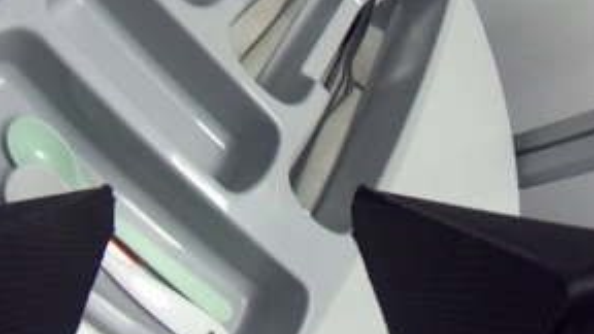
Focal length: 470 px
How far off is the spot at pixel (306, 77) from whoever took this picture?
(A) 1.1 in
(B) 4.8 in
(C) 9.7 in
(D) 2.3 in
C

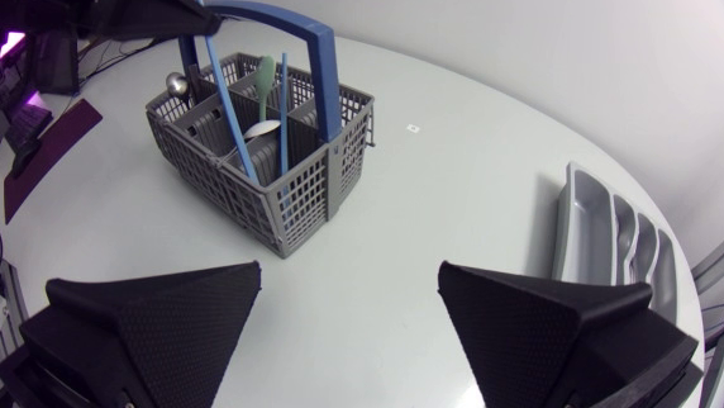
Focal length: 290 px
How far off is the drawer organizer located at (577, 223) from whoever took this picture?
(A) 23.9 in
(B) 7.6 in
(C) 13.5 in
C

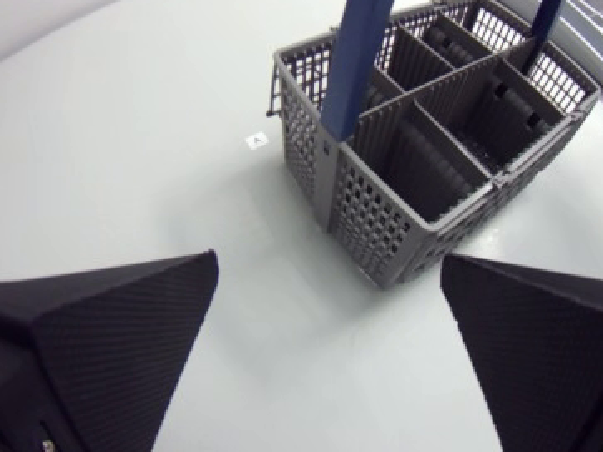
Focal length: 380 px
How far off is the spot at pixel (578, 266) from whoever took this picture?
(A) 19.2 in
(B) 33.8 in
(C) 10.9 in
C

